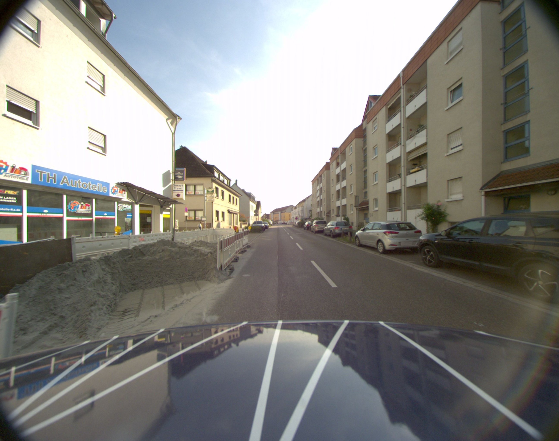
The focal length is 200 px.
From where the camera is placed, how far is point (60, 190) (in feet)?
22.7

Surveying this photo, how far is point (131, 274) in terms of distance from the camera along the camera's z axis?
15.7 ft

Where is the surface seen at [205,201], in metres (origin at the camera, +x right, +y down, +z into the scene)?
(-8.20, -2.37, 21.34)

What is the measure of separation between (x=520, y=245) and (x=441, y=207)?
10027 millimetres

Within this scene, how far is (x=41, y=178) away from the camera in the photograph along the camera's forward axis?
6.36 metres

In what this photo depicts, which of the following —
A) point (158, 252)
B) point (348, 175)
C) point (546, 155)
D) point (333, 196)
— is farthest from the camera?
point (333, 196)

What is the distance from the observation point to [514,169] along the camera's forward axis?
9.27 meters

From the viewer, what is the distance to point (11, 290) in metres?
3.00

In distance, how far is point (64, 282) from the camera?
341 cm

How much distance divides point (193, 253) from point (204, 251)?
3.11 ft

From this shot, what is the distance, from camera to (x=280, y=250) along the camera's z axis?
11.0 meters

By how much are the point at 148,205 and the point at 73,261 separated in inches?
333

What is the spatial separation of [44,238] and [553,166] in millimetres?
23235

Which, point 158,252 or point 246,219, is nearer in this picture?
point 158,252

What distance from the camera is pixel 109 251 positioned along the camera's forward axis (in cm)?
526

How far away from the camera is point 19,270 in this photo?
3.15 m

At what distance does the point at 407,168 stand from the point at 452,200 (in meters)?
5.16

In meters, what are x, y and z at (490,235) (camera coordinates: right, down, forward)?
(4.83, 0.28, 4.51)

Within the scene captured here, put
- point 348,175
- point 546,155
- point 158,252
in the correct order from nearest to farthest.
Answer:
point 158,252, point 546,155, point 348,175

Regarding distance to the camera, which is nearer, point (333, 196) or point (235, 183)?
point (333, 196)

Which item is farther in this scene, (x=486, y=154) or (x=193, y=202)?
(x=193, y=202)

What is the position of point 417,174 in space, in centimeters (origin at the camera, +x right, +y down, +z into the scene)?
(996, -349, 1431)

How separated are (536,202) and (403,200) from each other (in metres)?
7.41
